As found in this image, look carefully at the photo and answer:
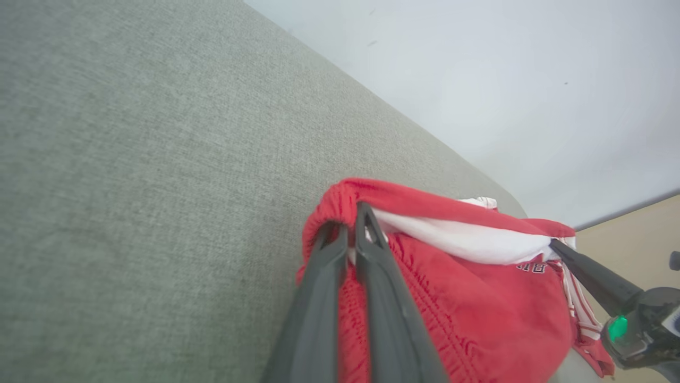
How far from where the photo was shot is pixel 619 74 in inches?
19.95

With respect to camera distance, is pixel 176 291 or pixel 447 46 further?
pixel 447 46

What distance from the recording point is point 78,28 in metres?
0.110

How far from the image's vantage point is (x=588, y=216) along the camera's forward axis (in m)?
1.048

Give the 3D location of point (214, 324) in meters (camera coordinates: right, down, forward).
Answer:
(-0.045, 0.050, 0.090)

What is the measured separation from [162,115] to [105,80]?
2.6 cm

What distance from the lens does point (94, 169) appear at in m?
0.088

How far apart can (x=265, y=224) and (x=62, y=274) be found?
69 mm

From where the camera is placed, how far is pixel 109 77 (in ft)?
0.353

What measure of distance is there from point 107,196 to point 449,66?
0.535 meters

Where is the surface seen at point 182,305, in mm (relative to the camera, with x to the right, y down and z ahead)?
(-54, 42, 86)

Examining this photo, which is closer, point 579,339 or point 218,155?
point 218,155

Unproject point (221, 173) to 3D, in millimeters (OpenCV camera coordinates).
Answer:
(-54, -5, 118)

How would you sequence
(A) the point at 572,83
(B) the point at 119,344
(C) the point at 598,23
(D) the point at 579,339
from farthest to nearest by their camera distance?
(A) the point at 572,83 → (C) the point at 598,23 → (D) the point at 579,339 → (B) the point at 119,344

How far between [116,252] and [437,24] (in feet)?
1.640

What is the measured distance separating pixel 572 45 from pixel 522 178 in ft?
1.429

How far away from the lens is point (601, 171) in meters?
0.782

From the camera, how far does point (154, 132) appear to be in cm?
10.8

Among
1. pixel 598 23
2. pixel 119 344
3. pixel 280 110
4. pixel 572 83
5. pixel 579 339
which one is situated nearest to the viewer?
pixel 119 344

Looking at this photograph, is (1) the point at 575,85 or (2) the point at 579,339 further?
(1) the point at 575,85

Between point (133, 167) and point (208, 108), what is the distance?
0.163ft

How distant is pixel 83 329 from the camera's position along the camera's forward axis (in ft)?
0.226

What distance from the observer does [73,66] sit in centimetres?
10.0
